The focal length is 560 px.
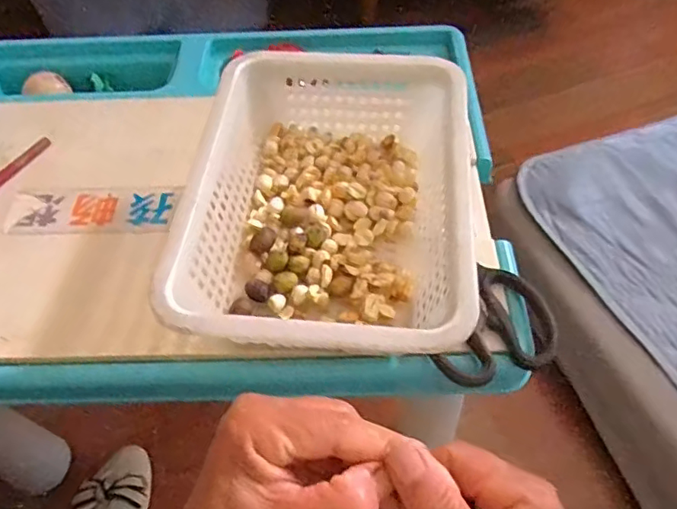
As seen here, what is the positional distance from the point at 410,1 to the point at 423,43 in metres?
0.69

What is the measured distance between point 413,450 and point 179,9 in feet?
3.82

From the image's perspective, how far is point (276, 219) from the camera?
1.469ft

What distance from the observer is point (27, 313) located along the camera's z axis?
1.423 feet

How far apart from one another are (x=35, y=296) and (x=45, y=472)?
2.093 feet

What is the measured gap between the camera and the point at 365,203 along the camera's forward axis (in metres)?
0.46

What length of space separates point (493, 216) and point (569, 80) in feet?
1.83

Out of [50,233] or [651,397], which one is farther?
[651,397]

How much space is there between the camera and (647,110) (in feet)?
4.06

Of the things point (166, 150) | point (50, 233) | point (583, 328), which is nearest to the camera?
point (50, 233)

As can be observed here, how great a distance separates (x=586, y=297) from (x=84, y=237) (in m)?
0.66

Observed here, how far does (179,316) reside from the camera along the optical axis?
1.070 ft

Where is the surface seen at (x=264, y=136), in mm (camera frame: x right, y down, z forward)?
(-65, -104, 494)

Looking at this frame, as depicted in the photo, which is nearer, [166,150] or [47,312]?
[47,312]

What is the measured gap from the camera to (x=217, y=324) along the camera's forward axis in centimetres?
32.7

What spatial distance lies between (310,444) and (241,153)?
279 mm

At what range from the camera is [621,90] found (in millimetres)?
1255

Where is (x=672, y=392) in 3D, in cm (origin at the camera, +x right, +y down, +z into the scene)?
(41.4, 17.2, 70.1)

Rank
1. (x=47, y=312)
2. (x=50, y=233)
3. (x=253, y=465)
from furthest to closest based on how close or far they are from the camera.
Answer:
(x=50, y=233), (x=47, y=312), (x=253, y=465)

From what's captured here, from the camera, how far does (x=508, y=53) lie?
125.9 cm

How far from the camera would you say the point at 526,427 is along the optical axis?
80.6 cm

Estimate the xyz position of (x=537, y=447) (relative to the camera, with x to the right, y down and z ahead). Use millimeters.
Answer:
(280, 273, 793)

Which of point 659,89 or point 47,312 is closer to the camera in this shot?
point 47,312
